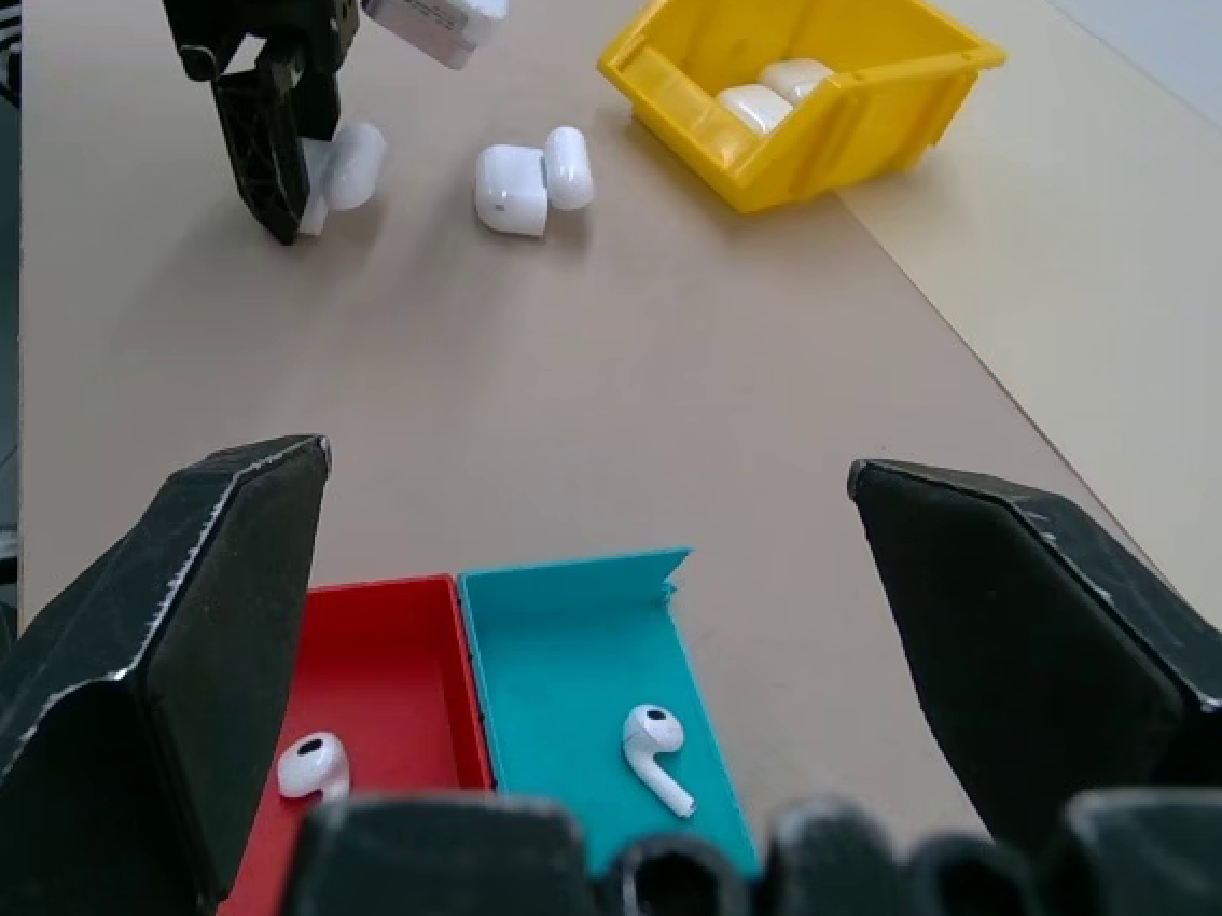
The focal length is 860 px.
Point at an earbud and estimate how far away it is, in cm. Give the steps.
Location: (654, 729)
Endpoints: (648, 706), (662, 802)
Span in the image = √((662 − 648)² + (802 − 706)²) = 97 px
True span ≈ 2.5 cm
Distance from the camera = focal length × true span / span in the image = 860 × 2.5 / 97 = 22.2 cm
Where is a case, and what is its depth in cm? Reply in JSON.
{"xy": [352, 164], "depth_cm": 35.0}
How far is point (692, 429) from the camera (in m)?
0.327
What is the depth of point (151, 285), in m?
0.327
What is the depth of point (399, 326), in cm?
33.6
